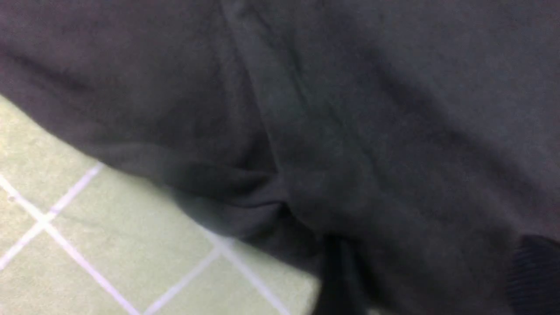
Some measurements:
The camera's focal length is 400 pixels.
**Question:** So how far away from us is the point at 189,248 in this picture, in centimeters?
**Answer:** 14.5cm.

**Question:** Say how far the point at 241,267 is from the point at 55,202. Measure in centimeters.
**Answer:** 7.4cm.

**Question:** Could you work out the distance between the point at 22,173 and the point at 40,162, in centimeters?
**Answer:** 0.9cm.

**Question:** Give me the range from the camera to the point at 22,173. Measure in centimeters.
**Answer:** 14.7cm.

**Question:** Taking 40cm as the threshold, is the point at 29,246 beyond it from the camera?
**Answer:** Nope.

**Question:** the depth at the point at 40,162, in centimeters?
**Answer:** 14.6cm.

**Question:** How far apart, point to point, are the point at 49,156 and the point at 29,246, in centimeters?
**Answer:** 3.8cm.

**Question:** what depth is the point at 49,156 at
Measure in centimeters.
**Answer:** 14.5cm.

